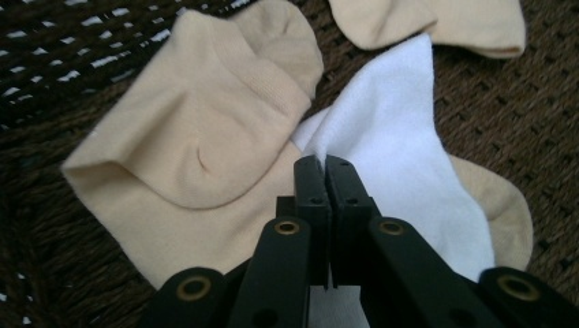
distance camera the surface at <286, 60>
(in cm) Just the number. 15.3
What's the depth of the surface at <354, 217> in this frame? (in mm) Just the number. 76
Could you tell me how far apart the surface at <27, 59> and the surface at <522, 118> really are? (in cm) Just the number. 25.2
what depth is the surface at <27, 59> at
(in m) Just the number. 0.131
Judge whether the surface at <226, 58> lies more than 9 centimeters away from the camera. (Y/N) Y.
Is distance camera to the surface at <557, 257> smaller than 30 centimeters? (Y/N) Y.
